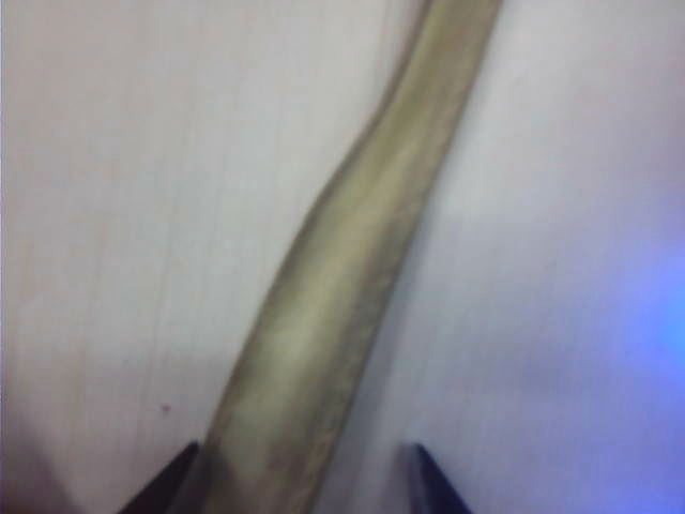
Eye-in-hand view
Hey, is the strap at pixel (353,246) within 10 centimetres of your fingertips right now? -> yes
